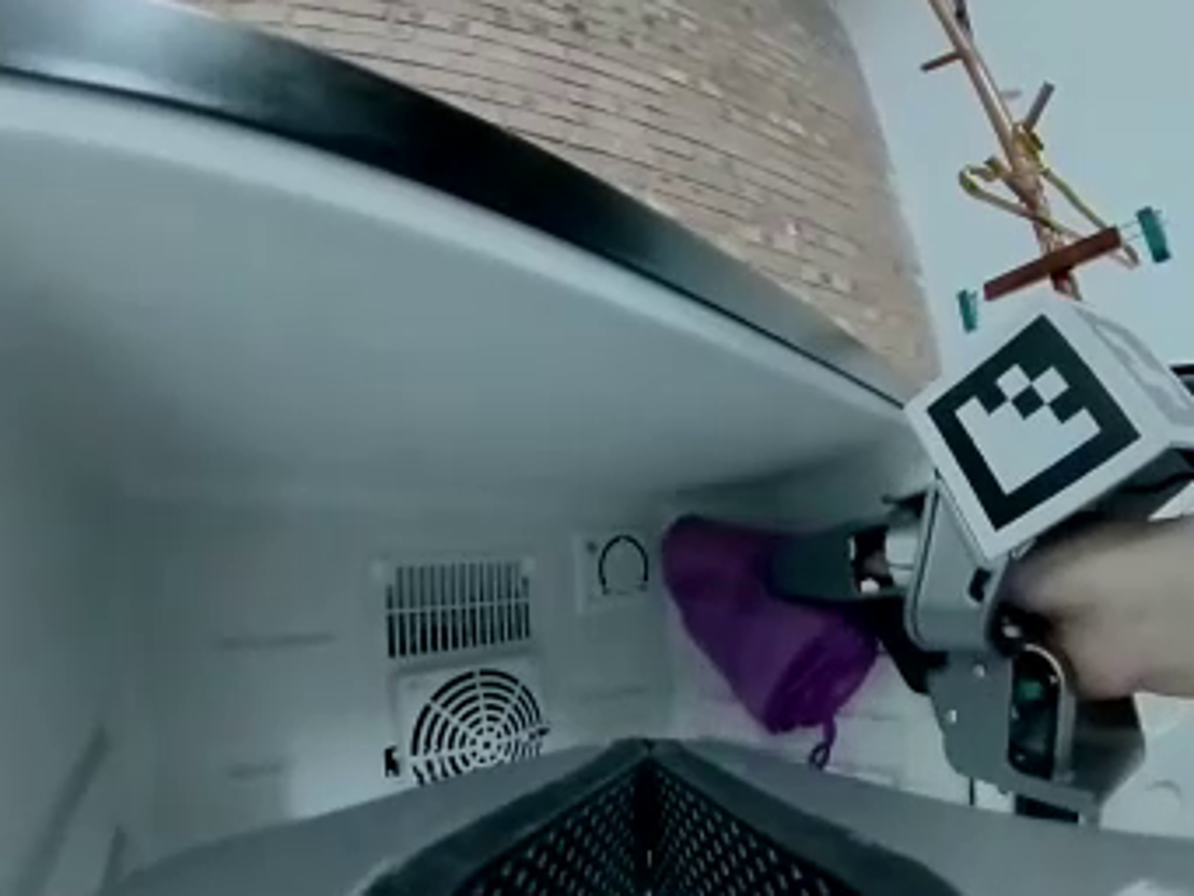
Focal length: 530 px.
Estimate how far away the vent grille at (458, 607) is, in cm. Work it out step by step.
Actual size ≈ 5.0 cm
Edge pixels: (458, 561), (458, 649)
Apparent size = 649 - 561 = 88 px
Depth = focal length · actual size / apparent size = 530 · 5.0 / 88 = 30.1 cm
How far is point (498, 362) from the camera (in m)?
0.128
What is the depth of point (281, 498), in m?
0.225
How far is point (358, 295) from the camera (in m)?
0.089
